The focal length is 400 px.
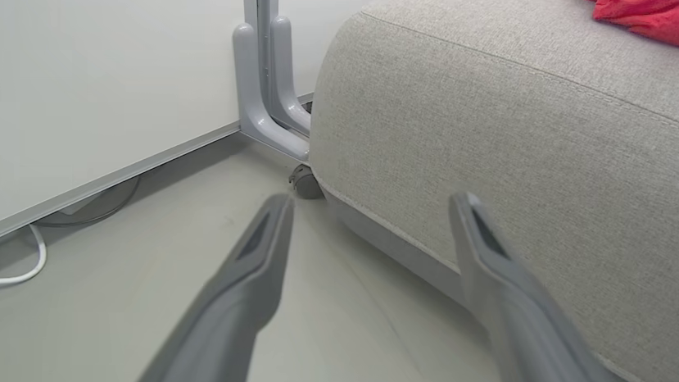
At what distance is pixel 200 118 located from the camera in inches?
25.73

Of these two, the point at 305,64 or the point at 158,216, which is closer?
the point at 158,216

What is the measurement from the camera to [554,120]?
11.60 inches

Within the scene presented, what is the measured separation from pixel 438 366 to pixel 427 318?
65 millimetres

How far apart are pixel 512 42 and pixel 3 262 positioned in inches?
25.98

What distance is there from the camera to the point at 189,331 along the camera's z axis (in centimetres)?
7.2

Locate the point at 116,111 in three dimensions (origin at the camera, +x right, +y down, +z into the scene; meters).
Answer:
(-0.289, -0.104, 0.547)

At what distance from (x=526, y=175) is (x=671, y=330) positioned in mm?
163

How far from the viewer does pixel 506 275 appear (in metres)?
0.066

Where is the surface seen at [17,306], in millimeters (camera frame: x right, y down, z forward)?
(-379, 136, 507)

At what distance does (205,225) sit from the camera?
630 mm

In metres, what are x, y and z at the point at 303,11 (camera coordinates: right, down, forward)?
(-0.064, -0.322, 0.712)

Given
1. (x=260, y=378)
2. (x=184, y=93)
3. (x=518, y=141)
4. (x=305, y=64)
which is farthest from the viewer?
(x=305, y=64)

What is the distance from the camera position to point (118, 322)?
0.498 m

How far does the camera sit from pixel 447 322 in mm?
511

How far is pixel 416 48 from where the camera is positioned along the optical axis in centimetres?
36.9

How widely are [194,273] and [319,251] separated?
16.9 cm

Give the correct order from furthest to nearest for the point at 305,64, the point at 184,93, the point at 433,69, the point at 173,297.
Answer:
the point at 305,64
the point at 184,93
the point at 173,297
the point at 433,69

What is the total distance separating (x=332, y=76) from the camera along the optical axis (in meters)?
0.447

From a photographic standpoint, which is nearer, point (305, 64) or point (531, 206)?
point (531, 206)

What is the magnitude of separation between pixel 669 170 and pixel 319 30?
65.0cm

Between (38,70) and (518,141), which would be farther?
(38,70)

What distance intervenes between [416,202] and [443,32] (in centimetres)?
17.2
